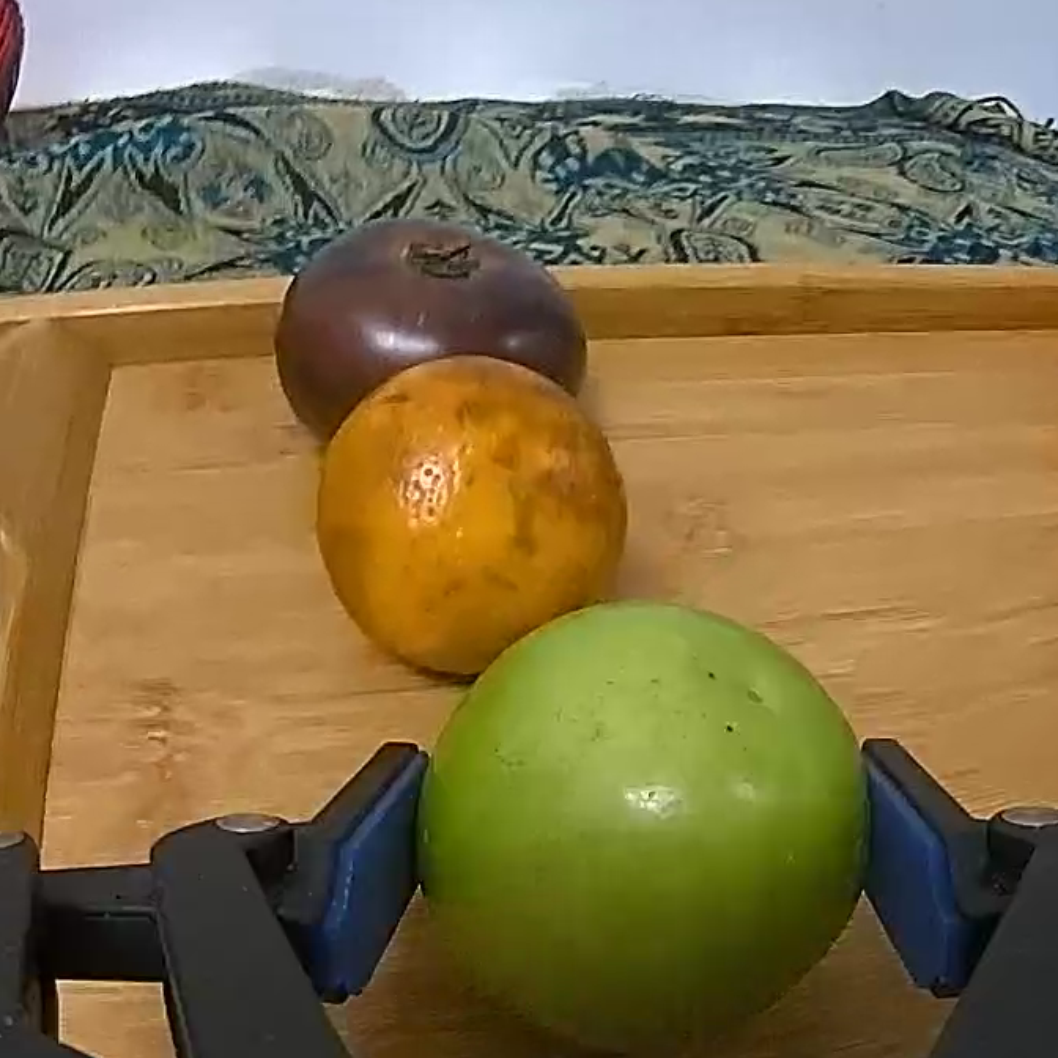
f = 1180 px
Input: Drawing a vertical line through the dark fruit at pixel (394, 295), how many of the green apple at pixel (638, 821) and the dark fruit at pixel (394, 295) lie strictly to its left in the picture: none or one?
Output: none
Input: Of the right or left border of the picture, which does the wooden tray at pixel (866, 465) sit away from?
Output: left
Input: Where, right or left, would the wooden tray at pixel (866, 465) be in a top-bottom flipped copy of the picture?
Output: right
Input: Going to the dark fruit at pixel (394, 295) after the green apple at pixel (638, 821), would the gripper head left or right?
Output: left
